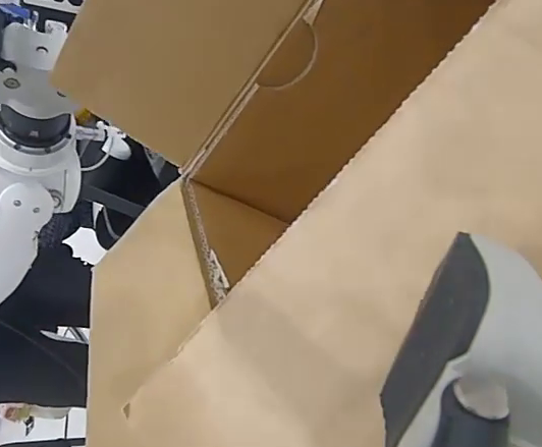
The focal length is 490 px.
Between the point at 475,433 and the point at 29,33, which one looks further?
the point at 29,33

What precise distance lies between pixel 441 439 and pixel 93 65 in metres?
0.315

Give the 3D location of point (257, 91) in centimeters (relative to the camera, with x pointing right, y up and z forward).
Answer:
(-1.0, 8.7, 33.3)

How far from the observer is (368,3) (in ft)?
1.045

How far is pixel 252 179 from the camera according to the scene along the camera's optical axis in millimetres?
381

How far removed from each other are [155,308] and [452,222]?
0.717ft

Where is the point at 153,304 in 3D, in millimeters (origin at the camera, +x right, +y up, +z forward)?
(-77, -56, 316)

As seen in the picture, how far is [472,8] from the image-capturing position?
34.3 centimetres

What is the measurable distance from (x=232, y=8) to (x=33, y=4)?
202 millimetres

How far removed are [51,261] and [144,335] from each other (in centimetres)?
63.2

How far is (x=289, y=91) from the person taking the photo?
34.3 centimetres

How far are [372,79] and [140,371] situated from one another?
251 mm

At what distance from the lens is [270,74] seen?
1.086 ft

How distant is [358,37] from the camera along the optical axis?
332mm

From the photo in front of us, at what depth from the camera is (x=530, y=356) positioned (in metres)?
0.081

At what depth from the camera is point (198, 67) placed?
329mm

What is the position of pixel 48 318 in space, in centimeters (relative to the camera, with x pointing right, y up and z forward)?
(-38.8, -17.2, 82.7)

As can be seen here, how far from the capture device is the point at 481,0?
341 mm

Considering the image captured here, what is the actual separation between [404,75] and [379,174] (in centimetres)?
23.1
